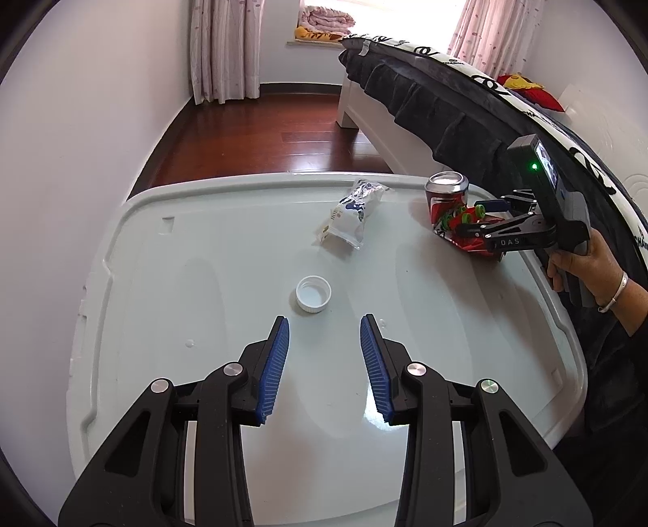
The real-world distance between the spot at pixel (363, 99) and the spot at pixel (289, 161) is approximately four hundred fifty-seven millimetres.
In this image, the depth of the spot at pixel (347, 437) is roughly one hundred sixty-two millimetres.
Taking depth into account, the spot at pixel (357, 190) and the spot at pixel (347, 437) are two hundred fifty-one millimetres apart.
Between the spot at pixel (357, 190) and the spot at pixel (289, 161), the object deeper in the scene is the spot at pixel (289, 161).
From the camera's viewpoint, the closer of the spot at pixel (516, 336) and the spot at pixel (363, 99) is the spot at pixel (516, 336).
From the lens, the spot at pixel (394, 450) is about one hundred fifty-six millimetres away.
